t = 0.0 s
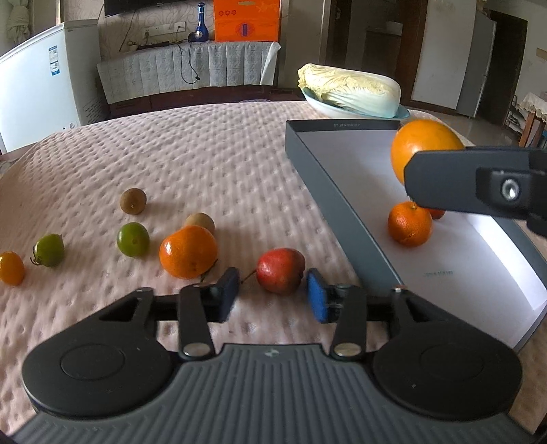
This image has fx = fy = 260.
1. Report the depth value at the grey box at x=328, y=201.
20 cm
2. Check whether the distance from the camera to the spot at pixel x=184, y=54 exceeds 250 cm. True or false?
false
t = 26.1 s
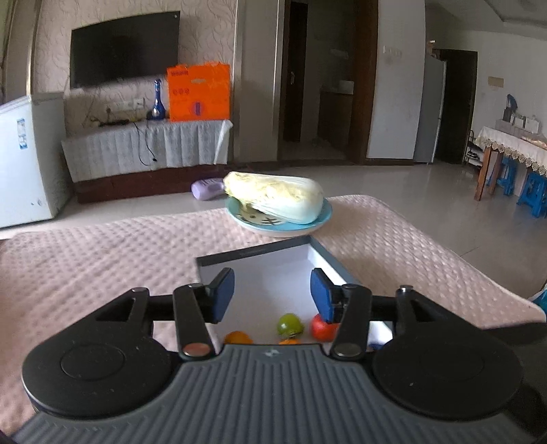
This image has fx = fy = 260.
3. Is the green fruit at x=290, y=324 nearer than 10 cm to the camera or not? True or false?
false
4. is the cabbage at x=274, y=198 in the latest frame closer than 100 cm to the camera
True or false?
true
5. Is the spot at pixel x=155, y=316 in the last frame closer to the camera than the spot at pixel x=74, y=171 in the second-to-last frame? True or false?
true
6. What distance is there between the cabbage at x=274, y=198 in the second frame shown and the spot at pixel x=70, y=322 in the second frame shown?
39 cm
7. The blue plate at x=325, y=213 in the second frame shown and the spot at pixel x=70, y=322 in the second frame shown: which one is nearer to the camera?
the spot at pixel x=70, y=322 in the second frame shown
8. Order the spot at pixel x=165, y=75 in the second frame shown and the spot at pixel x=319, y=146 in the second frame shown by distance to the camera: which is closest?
the spot at pixel x=165, y=75 in the second frame shown
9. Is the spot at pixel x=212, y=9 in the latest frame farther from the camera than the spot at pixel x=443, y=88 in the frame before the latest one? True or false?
false
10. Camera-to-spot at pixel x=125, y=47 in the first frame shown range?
143 cm
